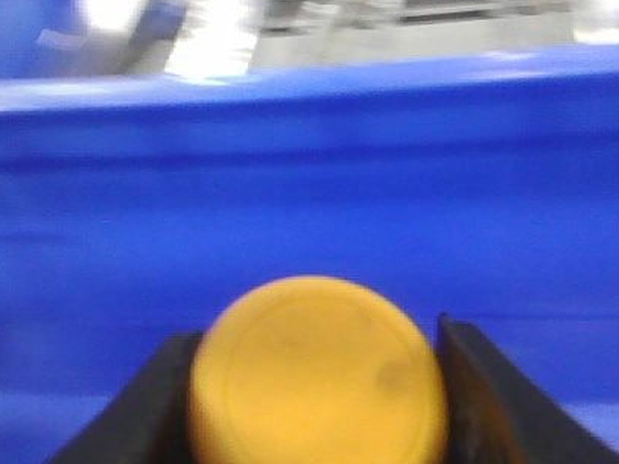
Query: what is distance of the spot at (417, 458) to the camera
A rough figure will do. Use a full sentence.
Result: The spot at (417, 458) is at a depth of 4 in.
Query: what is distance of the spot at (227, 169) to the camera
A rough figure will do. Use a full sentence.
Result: The spot at (227, 169) is at a depth of 12 in.
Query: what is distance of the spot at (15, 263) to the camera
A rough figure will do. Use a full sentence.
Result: The spot at (15, 263) is at a depth of 15 in.
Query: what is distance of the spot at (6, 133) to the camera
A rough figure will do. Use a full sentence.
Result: The spot at (6, 133) is at a depth of 12 in.
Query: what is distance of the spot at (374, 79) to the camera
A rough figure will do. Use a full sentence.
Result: The spot at (374, 79) is at a depth of 10 in.
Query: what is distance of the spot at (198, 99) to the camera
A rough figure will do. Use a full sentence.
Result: The spot at (198, 99) is at a depth of 11 in.
